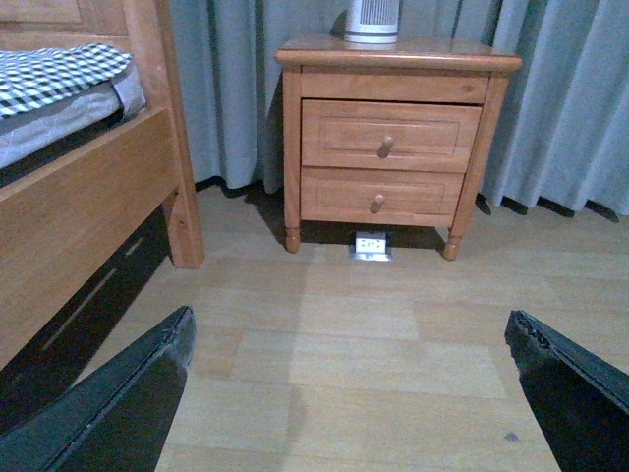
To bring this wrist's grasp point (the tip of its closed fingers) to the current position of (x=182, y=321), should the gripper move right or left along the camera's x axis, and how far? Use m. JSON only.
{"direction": "left", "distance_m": 0.040}

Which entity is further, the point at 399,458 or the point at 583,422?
the point at 399,458

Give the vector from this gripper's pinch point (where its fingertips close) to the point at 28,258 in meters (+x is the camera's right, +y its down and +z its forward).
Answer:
(-0.339, -0.002, 0.346)

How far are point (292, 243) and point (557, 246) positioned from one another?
0.73 m

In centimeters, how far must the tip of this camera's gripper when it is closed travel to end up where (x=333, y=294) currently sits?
80.0

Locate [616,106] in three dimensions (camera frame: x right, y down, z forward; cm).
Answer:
(81.1, -36.2, 104.2)

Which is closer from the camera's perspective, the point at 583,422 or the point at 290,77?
the point at 583,422

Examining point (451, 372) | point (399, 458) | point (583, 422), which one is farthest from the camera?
point (451, 372)

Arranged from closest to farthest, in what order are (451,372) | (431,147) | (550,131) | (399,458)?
(399,458)
(451,372)
(431,147)
(550,131)

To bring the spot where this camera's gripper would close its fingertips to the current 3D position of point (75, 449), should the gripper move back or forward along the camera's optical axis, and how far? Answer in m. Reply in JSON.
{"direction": "back", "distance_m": 0.043}

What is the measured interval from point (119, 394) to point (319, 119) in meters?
0.84

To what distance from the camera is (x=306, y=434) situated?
0.60 metres

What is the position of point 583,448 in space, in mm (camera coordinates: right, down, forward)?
(53, 41, 76)

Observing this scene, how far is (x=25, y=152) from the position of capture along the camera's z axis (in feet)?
1.53

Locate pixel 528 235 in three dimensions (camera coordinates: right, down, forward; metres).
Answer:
(0.620, -0.018, 1.129)

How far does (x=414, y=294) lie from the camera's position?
2.948 feet

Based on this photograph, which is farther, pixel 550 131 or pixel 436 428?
pixel 550 131

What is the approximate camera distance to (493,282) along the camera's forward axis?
93.7 cm

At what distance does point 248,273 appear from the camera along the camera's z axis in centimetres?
95.2

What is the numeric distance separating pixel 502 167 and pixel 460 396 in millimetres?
766

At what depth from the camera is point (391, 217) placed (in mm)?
978

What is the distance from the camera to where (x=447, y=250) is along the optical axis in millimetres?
1010

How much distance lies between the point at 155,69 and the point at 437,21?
70.4cm

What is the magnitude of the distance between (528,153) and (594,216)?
315 mm

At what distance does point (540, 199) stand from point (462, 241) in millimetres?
467

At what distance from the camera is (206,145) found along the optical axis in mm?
1218

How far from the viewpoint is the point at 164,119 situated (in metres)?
0.73
